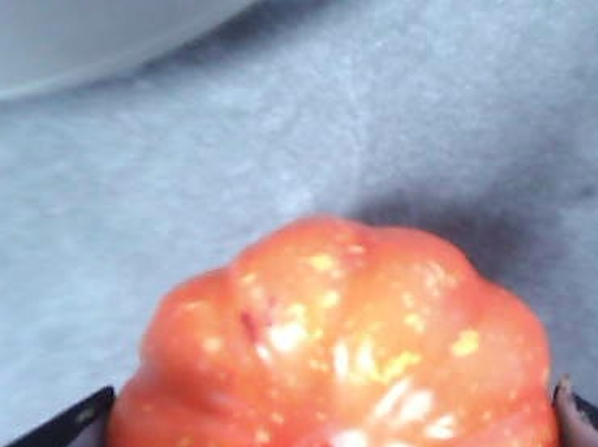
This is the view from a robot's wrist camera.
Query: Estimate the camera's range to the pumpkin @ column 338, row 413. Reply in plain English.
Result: 10.4cm.
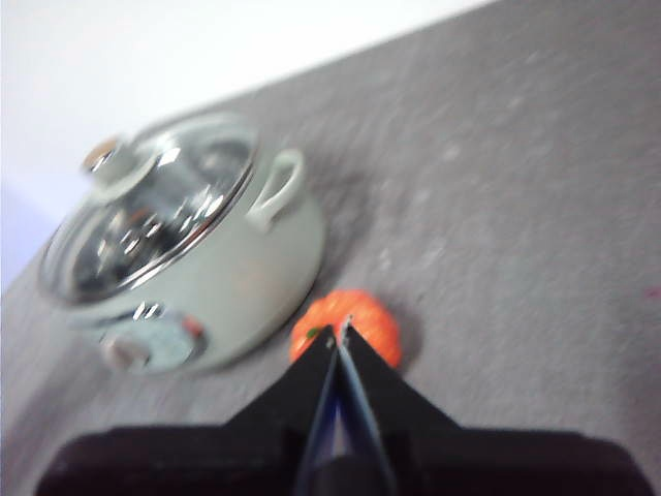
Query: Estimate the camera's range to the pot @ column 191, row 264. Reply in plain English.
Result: 34.3cm.
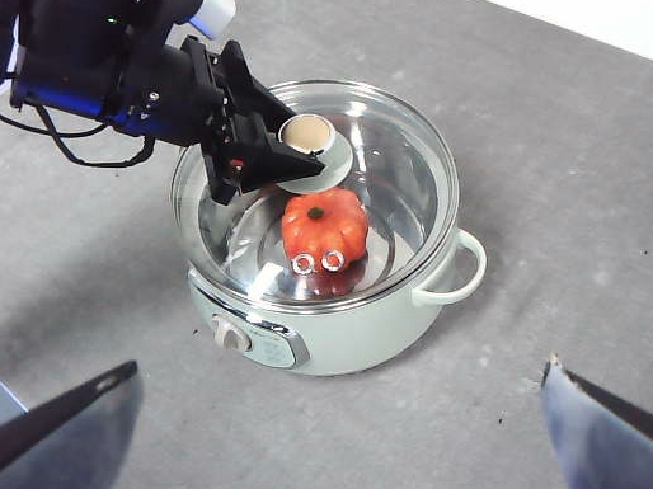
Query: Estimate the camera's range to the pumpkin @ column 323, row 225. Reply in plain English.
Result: 49.5cm.
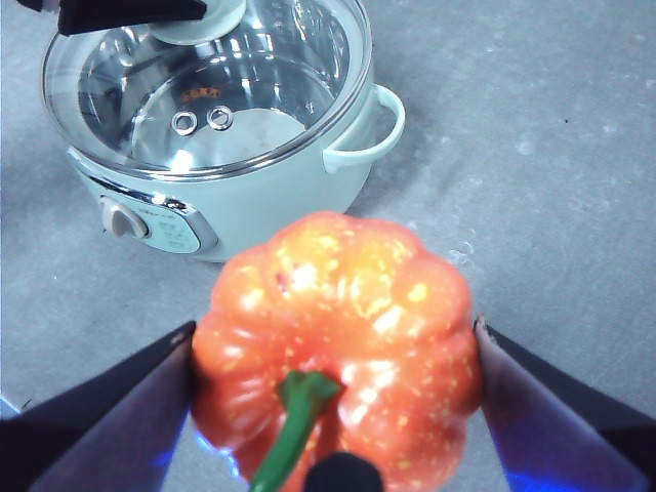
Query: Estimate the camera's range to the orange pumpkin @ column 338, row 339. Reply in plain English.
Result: 10.2cm.
